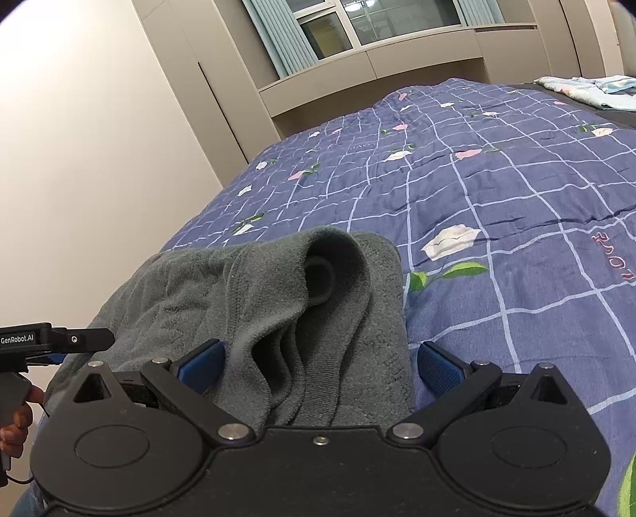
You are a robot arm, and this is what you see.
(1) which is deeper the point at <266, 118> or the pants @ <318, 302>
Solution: point at <266, 118>
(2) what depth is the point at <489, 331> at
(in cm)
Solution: 13.8
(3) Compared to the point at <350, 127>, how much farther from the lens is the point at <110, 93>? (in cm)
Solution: 22.9
